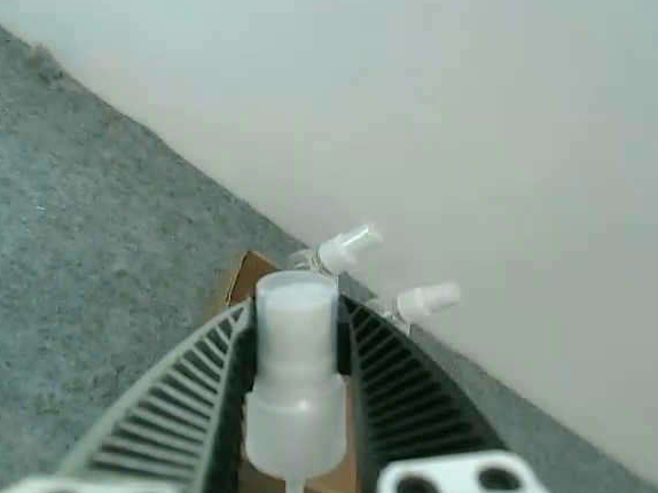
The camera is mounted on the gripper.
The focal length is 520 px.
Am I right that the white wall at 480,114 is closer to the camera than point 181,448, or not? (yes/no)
No
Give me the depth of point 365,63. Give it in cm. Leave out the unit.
49.0
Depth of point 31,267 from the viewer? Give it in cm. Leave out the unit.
38.1
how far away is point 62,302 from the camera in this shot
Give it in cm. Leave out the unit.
38.0
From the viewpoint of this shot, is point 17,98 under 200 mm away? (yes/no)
No
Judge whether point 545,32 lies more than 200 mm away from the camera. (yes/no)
Yes
